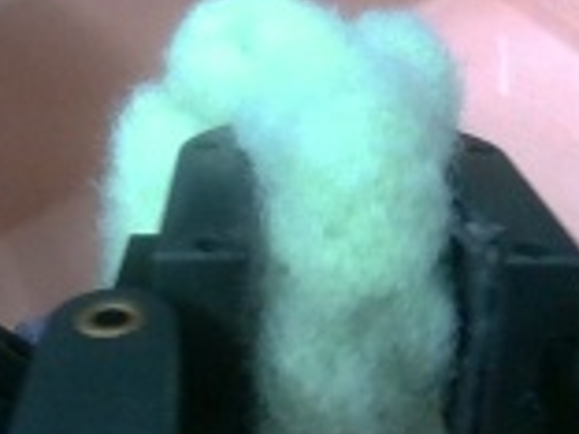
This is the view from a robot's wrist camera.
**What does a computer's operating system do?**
It manages the computer's hardware and lets other programs run on it.

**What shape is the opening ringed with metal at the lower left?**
It is round, though it looks like an oval from this angle.

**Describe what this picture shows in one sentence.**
A soft, fluffy, pale greenish-white object sits between the black parts of a gripper, in front of a blurry pinkish surface.

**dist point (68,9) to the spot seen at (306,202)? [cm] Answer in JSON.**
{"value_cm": 15.0}

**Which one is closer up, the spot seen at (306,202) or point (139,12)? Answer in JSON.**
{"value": "spot seen at (306,202)"}

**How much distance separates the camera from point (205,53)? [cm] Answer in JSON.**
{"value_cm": 9.3}

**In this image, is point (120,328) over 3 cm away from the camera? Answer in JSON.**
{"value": true}

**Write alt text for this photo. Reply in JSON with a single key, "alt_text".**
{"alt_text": "Close-up of a pale, fuzzy, lumpy object between the dark jaws of a gripper, with a blurry pink background."}

